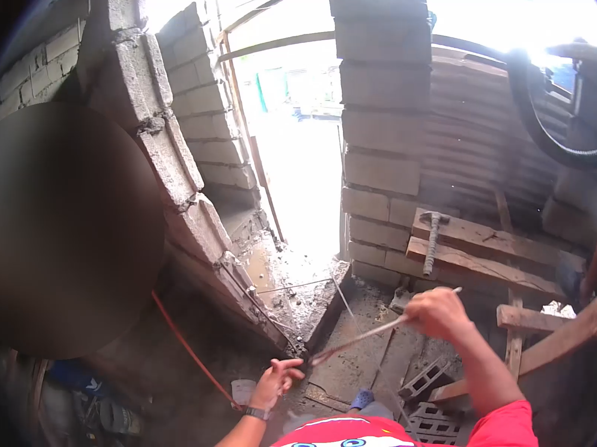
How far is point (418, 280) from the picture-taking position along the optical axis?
1.495m

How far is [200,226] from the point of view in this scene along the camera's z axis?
1.872 ft

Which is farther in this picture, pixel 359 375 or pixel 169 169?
pixel 359 375

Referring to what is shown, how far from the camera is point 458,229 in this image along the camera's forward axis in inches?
27.87

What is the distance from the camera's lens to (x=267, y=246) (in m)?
1.825

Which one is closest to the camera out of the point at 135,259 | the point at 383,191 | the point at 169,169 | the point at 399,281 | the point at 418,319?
the point at 418,319

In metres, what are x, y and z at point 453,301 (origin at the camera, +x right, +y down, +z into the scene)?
(0.289, 0.149, 0.342)

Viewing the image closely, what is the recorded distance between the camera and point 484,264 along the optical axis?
58.3cm

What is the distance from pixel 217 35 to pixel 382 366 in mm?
2281

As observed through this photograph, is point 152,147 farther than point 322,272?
No

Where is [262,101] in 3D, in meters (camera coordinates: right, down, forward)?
(-1.083, -3.527, 5.928)

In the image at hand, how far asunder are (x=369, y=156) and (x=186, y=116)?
134.4cm

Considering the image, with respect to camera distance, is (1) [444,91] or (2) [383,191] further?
(2) [383,191]

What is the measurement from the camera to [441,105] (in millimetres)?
763

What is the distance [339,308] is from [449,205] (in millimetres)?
952

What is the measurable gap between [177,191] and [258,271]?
126.9cm

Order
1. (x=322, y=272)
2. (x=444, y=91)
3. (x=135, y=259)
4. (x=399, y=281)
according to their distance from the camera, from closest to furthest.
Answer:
(x=444, y=91)
(x=135, y=259)
(x=399, y=281)
(x=322, y=272)

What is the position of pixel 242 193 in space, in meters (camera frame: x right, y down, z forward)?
(-0.449, -0.236, 1.786)

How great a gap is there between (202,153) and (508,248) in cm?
201.6

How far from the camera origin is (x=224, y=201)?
1950mm

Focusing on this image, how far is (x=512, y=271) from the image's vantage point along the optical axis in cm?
53.0

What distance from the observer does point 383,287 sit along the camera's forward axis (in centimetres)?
163.8

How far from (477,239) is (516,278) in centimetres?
22.2
